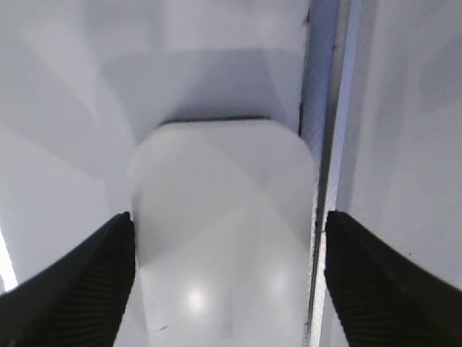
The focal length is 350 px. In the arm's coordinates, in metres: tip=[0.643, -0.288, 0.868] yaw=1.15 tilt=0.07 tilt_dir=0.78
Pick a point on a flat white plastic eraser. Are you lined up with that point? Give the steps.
Flat white plastic eraser: at (224, 232)
Spot straight below the gripper: (228, 225)
Gap right in the image ≈ -0.001 m
Gap up in the image ≈ -0.003 m
Image right, in the arm's axes = (cos(yaw), sin(yaw)) = (cos(1.15), sin(1.15)) = (0.408, 0.913)
Image up, in the arm's axes = (-sin(yaw), cos(yaw)) = (-0.913, 0.408)
Move = gap right · image right + gap up · image up = -0.001 · (0.408, 0.913) + (-0.003) · (-0.913, 0.408) = (0.002, -0.002) m
Target = tip + move = (0.643, -0.288) + (0.002, -0.002) = (0.645, -0.290) m
Distance to move = √(0.002² + (-0.002)²) = 0.003 m
Lined up (within 0.02 m)? 0.003 < 0.02, so yes
